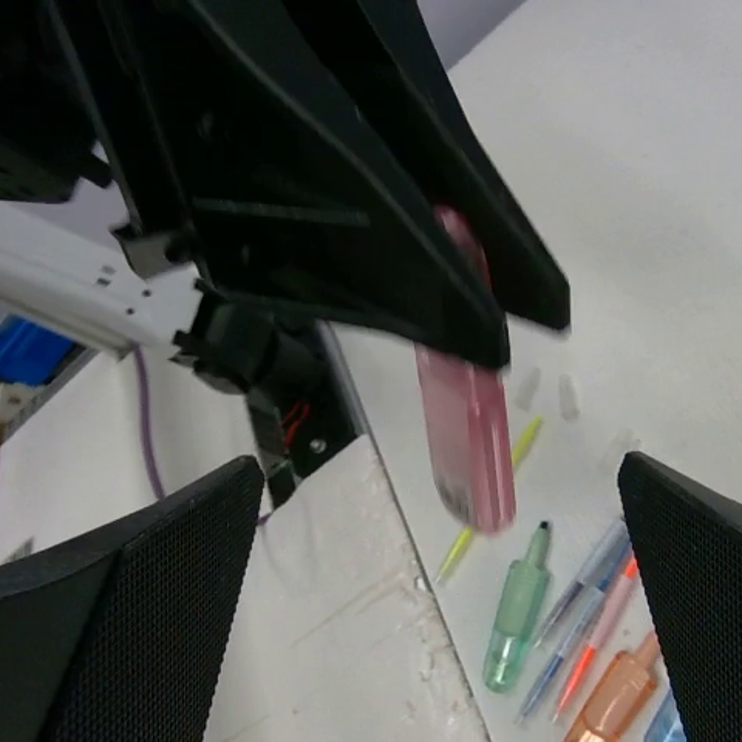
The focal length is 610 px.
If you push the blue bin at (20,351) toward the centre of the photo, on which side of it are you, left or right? Left.
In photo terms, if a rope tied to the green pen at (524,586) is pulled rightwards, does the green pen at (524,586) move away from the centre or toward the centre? Away from the centre.
